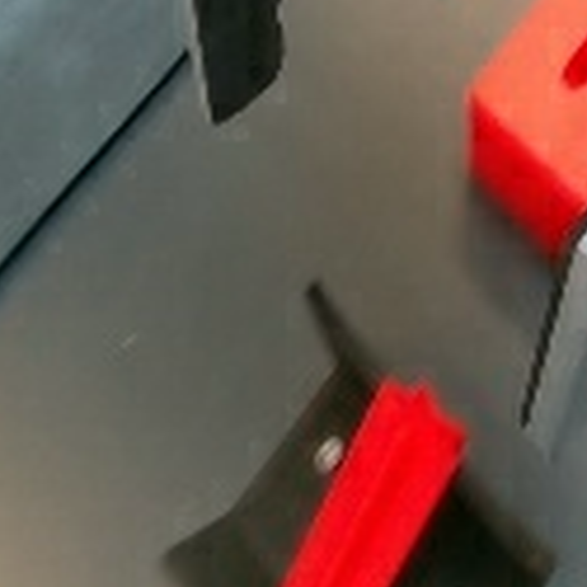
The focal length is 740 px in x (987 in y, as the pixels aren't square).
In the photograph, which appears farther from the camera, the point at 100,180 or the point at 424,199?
the point at 100,180

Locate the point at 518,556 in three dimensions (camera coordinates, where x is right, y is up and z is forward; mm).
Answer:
(96, -84, 301)

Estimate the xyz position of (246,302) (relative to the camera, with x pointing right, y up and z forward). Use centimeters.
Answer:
(-2.3, -0.4, 37.5)

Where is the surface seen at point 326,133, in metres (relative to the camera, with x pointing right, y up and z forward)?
(0.018, 0.063, 0.393)

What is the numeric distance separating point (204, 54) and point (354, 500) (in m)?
0.15

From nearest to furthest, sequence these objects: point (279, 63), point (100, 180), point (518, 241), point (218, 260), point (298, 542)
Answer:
point (279, 63)
point (298, 542)
point (518, 241)
point (218, 260)
point (100, 180)

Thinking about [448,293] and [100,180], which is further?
[100,180]

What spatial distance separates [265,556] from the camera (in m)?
0.33

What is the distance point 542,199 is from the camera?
1.060 ft

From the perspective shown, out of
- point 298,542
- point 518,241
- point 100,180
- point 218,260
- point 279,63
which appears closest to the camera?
point 279,63

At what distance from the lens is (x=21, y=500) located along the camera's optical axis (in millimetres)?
371

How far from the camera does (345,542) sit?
262 mm

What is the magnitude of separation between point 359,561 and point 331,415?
8.0cm

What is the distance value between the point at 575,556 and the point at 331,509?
0.11 metres

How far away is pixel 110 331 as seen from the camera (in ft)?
1.27

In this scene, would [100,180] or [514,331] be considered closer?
[514,331]

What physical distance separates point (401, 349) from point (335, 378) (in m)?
0.03

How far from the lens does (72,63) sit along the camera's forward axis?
40.8 cm

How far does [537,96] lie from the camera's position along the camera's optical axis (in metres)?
0.32

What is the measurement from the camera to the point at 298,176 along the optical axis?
39.0 centimetres

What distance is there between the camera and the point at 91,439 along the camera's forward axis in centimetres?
37.2

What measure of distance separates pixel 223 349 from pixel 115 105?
12.5cm

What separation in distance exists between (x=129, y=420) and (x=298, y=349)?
0.09m
